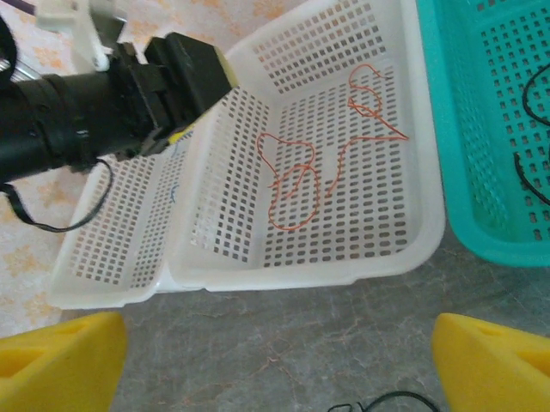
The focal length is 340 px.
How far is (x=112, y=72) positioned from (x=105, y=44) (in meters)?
0.05

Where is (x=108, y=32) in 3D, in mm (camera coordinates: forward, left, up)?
(248, 127, 128)

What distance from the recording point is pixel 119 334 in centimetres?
9.1

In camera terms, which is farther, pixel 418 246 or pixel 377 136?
pixel 377 136

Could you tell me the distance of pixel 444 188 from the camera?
0.720 ft

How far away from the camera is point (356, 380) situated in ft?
0.98

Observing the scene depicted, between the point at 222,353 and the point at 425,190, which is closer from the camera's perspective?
the point at 425,190

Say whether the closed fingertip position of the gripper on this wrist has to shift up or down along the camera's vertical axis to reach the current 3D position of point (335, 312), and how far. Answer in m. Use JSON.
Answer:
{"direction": "down", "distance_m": 0.074}

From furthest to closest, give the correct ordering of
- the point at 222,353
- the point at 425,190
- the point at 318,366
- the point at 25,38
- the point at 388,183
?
the point at 25,38 > the point at 222,353 > the point at 388,183 > the point at 318,366 > the point at 425,190

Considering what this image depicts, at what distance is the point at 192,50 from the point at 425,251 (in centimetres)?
20.9

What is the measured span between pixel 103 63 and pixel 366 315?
300 mm

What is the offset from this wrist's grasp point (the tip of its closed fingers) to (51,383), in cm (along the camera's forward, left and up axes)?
(-2.8, 4.5, 0.0)

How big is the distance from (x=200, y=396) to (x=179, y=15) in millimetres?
539

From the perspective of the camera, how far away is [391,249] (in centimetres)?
32.4

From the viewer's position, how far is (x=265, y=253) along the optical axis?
16.13 inches

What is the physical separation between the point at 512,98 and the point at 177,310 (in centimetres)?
46.6

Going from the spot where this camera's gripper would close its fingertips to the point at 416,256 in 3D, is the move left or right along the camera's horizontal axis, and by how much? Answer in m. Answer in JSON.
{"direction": "right", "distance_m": 0.087}

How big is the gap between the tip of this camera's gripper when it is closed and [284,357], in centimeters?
28.1

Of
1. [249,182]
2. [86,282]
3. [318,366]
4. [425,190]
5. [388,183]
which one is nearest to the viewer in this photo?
[425,190]

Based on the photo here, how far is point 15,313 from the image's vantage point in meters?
0.60

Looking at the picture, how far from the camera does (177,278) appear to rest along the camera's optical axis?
32.9 centimetres

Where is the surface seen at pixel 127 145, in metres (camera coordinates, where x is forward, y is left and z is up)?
(0.238, 0.107, 0.041)

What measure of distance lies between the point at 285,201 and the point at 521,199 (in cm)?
24.4

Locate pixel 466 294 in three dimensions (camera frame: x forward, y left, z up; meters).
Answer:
(0.279, -0.157, -0.077)

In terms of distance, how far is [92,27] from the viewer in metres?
0.23

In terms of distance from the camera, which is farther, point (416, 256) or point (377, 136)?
point (377, 136)

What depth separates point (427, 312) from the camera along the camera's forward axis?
0.29m
